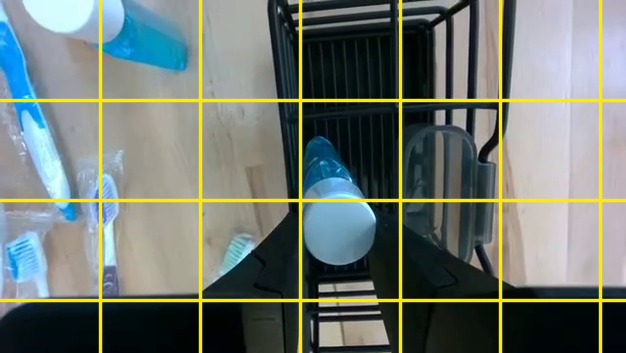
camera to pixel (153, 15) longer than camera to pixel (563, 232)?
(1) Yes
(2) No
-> 2
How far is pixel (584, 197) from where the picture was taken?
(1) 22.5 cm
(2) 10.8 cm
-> 1
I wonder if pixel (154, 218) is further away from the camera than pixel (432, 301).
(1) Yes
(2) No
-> 1
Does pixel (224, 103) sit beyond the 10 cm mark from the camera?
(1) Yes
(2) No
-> 1
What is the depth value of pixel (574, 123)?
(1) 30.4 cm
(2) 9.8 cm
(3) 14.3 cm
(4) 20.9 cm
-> 4
